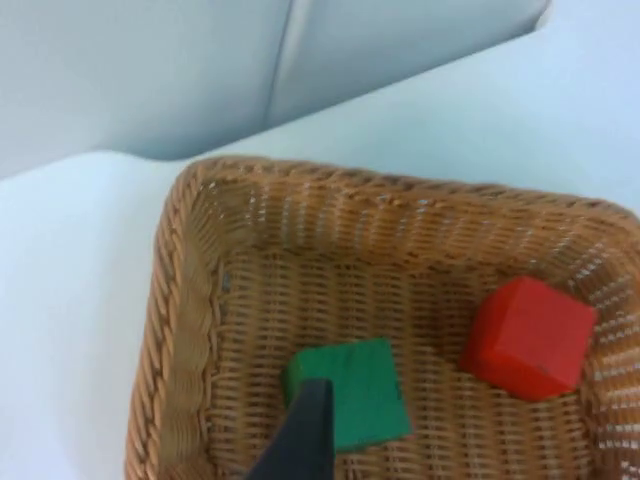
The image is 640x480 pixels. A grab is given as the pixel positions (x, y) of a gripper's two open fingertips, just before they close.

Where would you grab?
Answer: [[464, 291], [571, 406]]

